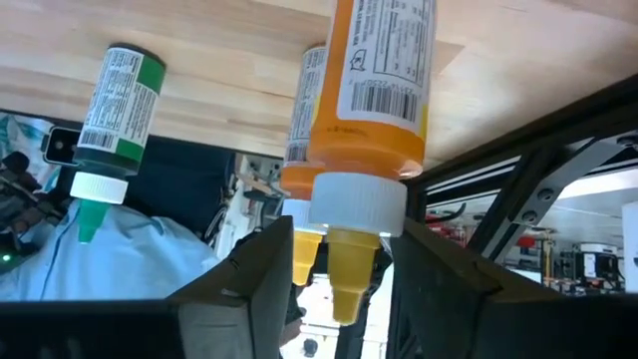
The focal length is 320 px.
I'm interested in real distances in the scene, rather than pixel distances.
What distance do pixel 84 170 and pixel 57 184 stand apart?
0.66m

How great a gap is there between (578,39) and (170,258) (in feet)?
2.43

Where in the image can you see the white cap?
[356,203]

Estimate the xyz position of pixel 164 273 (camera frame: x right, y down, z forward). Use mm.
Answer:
(-325, 201, 688)

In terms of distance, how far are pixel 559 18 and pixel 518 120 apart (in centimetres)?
9.5

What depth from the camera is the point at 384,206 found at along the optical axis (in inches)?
3.49

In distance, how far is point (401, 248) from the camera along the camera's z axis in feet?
0.34

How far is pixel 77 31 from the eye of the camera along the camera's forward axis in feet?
0.64

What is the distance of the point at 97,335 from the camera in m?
0.04

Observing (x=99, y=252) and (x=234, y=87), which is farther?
(x=99, y=252)

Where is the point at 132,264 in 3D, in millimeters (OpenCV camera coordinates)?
(-386, 178, 672)

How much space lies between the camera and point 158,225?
0.70m

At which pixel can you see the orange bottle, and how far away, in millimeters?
(371,110), 90 millimeters

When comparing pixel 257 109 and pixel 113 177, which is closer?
pixel 113 177

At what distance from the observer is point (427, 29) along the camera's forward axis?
0.10 meters

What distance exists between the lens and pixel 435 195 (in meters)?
0.38

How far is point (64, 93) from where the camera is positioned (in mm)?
304

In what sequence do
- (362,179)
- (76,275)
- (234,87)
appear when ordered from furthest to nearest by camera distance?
1. (76,275)
2. (234,87)
3. (362,179)
